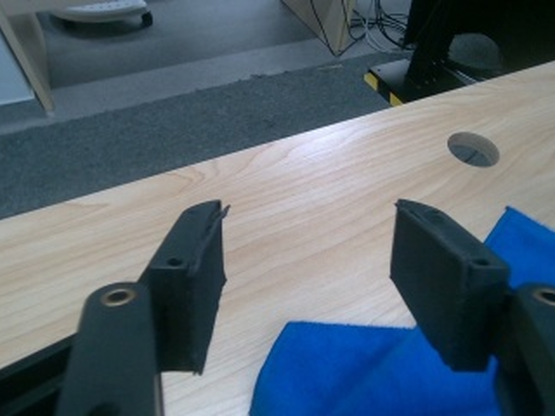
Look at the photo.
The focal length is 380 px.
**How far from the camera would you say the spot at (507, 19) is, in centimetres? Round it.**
~127 centimetres.

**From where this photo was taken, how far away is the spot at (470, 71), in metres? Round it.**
~1.37 metres.

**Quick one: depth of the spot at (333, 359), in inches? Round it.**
~9 inches.

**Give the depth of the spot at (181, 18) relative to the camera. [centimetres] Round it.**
~168 centimetres.

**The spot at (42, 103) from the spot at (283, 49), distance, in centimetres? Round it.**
~93 centimetres.

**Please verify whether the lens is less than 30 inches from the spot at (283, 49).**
No.

